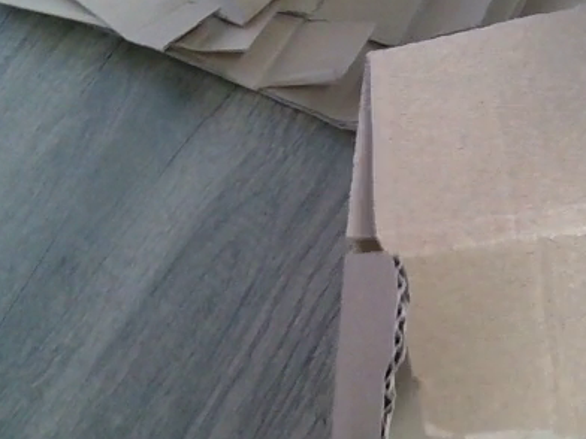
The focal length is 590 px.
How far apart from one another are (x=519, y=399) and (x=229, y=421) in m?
0.20

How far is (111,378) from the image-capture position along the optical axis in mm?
325

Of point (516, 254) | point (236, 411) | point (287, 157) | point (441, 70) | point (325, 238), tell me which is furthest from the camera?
point (287, 157)

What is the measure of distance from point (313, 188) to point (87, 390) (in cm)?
16.8

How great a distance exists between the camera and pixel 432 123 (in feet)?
0.41

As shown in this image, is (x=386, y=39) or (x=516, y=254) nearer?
(x=516, y=254)

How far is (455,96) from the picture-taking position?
0.13m

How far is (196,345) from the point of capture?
0.32 meters

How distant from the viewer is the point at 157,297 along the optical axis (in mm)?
336

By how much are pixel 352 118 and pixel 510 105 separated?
0.21m

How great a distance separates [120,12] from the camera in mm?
377

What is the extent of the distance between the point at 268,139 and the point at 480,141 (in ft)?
0.81

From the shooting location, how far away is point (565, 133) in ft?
0.37

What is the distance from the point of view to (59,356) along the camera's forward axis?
338 millimetres

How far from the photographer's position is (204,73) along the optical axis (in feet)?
1.27

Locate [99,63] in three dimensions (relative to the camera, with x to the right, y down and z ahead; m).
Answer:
(-0.129, -0.104, 0.414)

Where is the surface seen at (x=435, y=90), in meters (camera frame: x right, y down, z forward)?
(0.032, -0.029, 0.130)

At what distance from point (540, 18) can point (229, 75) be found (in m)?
0.25

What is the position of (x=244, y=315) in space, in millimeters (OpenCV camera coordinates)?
(-26, 52, 319)

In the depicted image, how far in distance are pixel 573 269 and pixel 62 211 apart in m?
0.33

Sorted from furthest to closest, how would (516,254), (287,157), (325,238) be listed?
(287,157) > (325,238) > (516,254)

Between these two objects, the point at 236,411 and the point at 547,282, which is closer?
the point at 547,282

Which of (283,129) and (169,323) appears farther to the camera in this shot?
(283,129)
